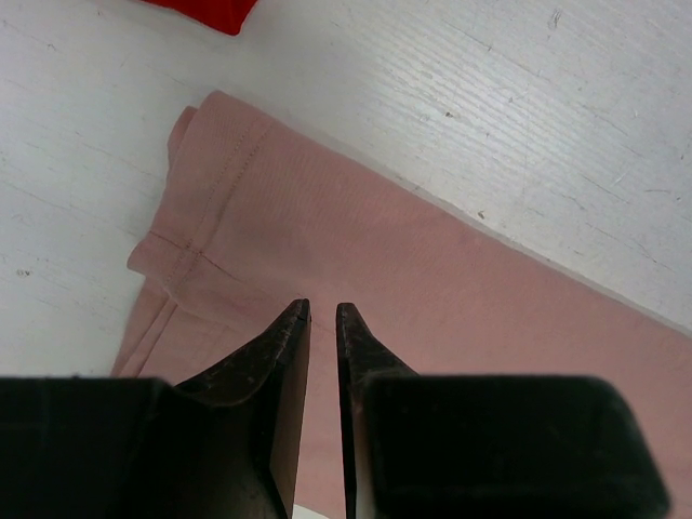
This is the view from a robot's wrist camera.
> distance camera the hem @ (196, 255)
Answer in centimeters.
19 cm.
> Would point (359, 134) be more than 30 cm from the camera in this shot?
No.
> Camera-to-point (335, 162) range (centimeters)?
18 cm.
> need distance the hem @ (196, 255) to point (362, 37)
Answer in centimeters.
12 cm.
